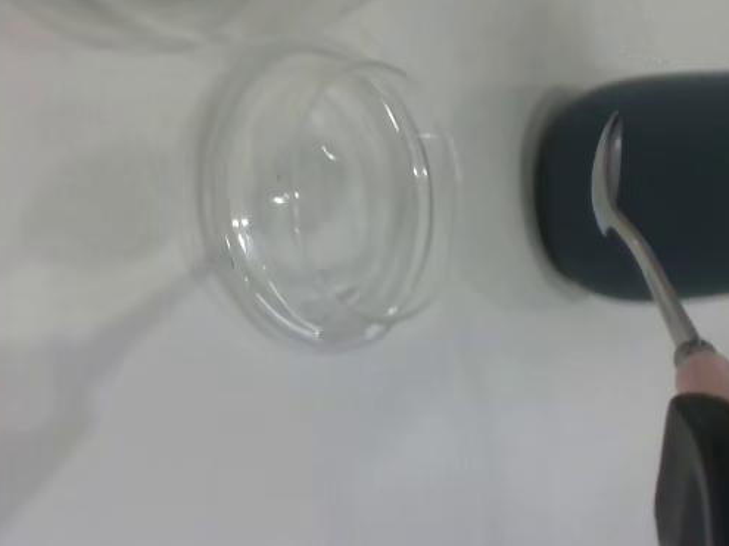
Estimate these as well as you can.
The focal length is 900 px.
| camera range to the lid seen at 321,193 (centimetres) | 27.6 |
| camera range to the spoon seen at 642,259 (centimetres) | 33.0 |
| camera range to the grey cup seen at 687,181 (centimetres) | 31.4 |
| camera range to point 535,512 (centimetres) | 36.5 |
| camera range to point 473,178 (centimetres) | 33.6 |
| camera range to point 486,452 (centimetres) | 34.1 |
